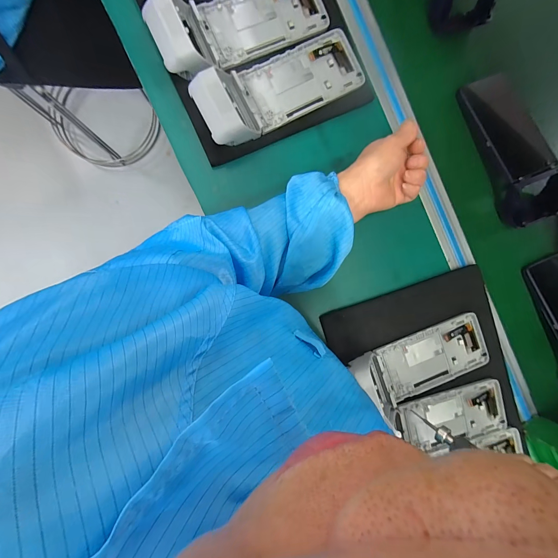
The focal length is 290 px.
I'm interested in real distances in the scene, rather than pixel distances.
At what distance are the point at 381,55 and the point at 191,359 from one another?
0.490m

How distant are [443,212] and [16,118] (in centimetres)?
148.3

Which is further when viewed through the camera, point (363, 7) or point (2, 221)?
point (2, 221)

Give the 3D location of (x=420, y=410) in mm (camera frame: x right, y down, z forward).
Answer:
(206, 192, 416)

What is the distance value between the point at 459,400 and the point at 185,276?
434mm

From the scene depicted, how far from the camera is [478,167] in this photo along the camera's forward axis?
1.446 ft

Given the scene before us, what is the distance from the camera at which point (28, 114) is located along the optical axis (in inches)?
42.51

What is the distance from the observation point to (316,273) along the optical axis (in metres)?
0.374

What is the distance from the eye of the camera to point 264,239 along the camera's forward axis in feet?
1.061

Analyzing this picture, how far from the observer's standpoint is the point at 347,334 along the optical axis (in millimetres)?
409

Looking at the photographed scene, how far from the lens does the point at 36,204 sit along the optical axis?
49.13 inches

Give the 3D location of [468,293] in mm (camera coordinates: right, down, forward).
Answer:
(286, 21, 431)

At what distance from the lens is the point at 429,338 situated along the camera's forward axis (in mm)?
417

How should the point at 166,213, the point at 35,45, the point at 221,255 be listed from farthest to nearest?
1. the point at 166,213
2. the point at 35,45
3. the point at 221,255

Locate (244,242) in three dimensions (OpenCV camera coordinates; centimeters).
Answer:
(-3.9, -4.1, 32.1)

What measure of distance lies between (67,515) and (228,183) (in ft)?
1.216

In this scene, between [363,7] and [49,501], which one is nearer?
[49,501]

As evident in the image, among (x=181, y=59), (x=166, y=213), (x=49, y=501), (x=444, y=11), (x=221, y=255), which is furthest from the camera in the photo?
(x=166, y=213)

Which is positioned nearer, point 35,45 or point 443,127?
point 443,127

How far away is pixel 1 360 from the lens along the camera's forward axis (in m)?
0.125

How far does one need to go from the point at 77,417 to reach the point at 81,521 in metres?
0.036

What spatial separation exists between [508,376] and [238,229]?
0.463 metres

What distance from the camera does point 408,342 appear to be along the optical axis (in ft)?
1.360
